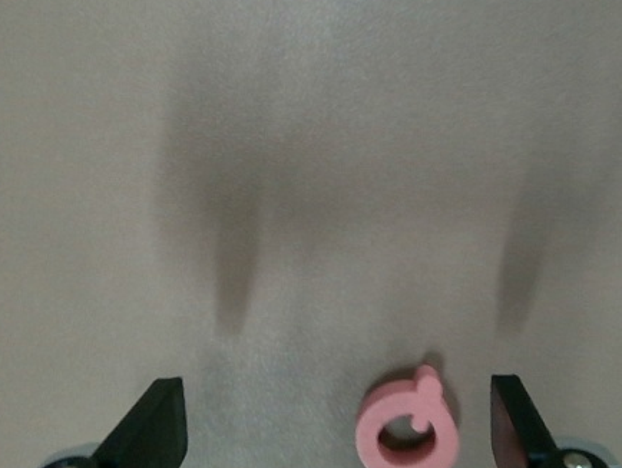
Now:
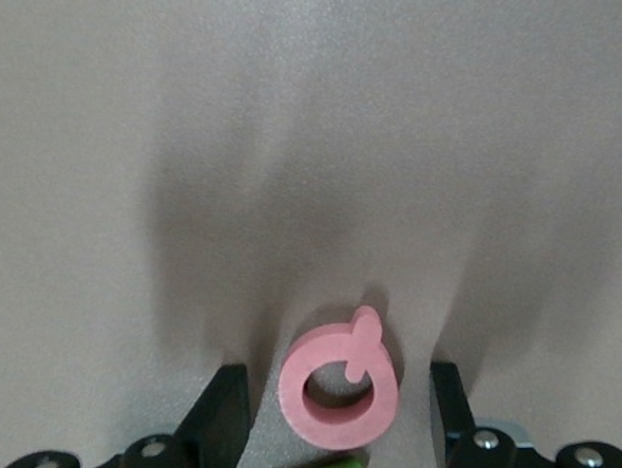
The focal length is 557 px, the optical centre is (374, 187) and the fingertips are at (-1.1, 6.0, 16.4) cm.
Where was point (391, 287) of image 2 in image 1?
[446, 345]
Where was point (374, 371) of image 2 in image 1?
[436, 421]
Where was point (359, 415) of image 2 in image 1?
[424, 457]
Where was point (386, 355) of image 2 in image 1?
[446, 407]
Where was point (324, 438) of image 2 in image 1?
out of view
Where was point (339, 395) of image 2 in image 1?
[405, 439]
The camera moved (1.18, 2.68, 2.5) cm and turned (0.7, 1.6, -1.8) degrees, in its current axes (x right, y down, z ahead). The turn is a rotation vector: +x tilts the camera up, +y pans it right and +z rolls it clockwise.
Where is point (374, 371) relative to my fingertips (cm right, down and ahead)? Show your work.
Match in image 1: (436, 421)
Lens distortion: small
Corrected for the turn = (436, 421) rotated by (-0.7, -1.6, 1.8) degrees = (413, 430)
Shift in y = 430 − 371 = 59 px
Pixels from centre = 430 − 187 = 243 px
Depth = (focal length × move down − pixels from centre × move ahead) / shift = (557 × 2.68 − 243 × 2.5) / 59 = (1492.76 − 607.5) / 59 = 885.26 / 59 = 15.0 cm
Right of the camera = (x − centre x) × depth / focal length = (374 − 374) × 15.0 / 557 = 0.0 cm
Down from the camera = (y − centre y) × depth / focal length = (371 − 187) × 15.0 / 557 = 5.0 cm
Offset = (right, down, depth) − fingertips = (0.0, 5.0, 15.0) − (-1.1, 6.0, 16.4) = (1.1, -1.0, -1.4) cm
Would closing now pinch that exact spot? maybe
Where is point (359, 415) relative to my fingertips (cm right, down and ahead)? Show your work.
Match in image 1: (424, 457)
Lens distortion: small
Corrected for the turn = (424, 457) rotated by (-0.7, -1.6, 1.8) degrees = (400, 466)
Shift in y = 466 − 415 = 51 px
Pixels from centre = 466 − 187 = 279 px
Depth = (focal length × move down − pixels from centre × move ahead) / shift = (557 × 2.68 − 279 × 2.5) / 51 = (1492.76 − 697.5) / 51 = 795.26 / 51 = 15.6 cm
Right of the camera = (x − centre x) × depth / focal length = (359 − 374) × 15.6 / 557 = -0.4 cm
Down from the camera = (y − centre y) × depth / focal length = (415 − 187) × 15.6 / 557 = 6.4 cm
Offset = (right, down, depth) − fingertips = (-0.4, 6.4, 15.6) − (-1.1, 6.0, 16.4) = (0.7, 0.4, -0.8) cm
Would closing now pinch that exact spot? yes
